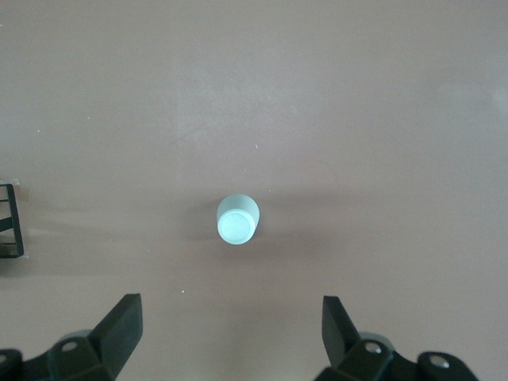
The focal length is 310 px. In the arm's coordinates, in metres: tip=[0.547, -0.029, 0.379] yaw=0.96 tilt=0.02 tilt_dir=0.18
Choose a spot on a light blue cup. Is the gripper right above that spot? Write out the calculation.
Light blue cup: at (236, 210)
Going straight down, the gripper lands at: (245, 201)
Error right in the picture ≈ -0.010 m
Error up in the picture ≈ -0.006 m
Picture right, in the arm's axes = (cos(yaw), sin(yaw)) = (cos(0.96), sin(0.96)) = (0.574, 0.819)
Picture up, in the arm's axes = (-sin(yaw), cos(yaw)) = (-0.819, 0.574)
Move = error right × picture right + error up × picture up = -0.010 × (0.574, 0.819) + (-0.006) × (-0.819, 0.574) = (-0.001, -0.012) m
Goal = tip + move = (0.547, -0.029) + (-0.001, -0.012) = (0.546, -0.041) m
Length of the move = √((-0.001)² + (-0.012)²) = 0.012 m
Lined up (within 0.02 m)? 0.012 < 0.02, so yes
